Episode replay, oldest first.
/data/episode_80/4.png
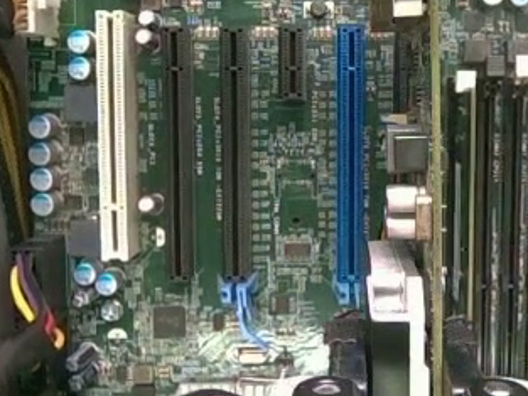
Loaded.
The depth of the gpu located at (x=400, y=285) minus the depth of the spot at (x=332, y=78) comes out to -9.6 cm.
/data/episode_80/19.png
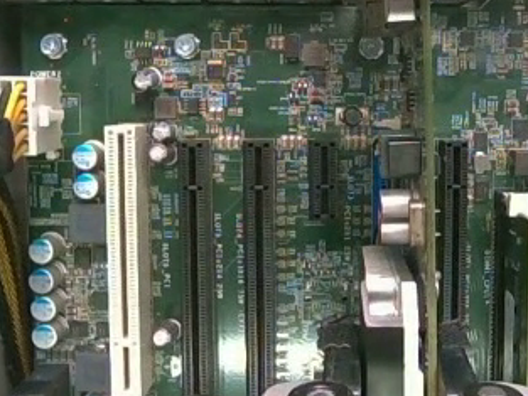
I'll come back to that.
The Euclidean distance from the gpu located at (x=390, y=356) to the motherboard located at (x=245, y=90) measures 10.6 cm.
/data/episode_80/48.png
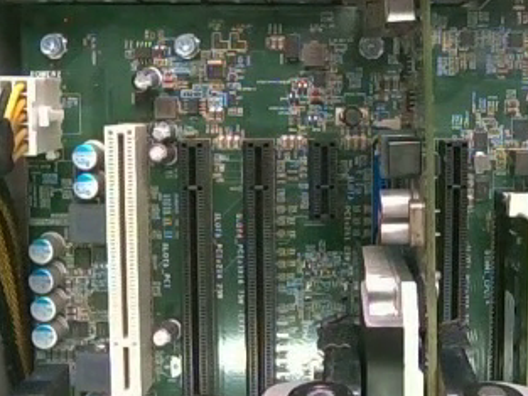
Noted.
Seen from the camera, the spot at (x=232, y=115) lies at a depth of 21.4 cm.
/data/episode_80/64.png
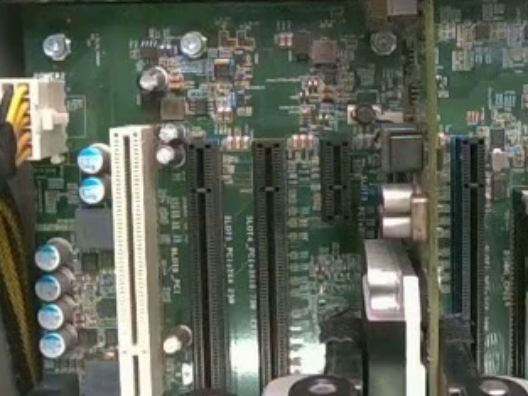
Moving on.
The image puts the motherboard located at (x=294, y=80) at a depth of 20.4 cm.
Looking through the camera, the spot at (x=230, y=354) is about 21.9 cm away.
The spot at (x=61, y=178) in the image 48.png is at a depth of 22.2 cm.
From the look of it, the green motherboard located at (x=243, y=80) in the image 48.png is 21.2 cm from the camera.
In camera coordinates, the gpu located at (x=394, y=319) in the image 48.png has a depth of 13.8 cm.
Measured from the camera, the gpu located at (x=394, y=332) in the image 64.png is 13.0 cm away.
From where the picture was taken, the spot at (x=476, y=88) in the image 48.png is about 20.5 cm away.
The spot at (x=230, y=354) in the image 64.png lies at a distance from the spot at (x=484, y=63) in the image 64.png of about 12.2 cm.
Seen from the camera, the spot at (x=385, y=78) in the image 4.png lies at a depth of 23.1 cm.
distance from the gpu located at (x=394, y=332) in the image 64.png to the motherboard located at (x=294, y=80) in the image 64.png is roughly 9.8 cm
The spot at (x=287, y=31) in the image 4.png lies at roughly 22.6 cm from the camera.
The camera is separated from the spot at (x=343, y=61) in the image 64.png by 20.1 cm.
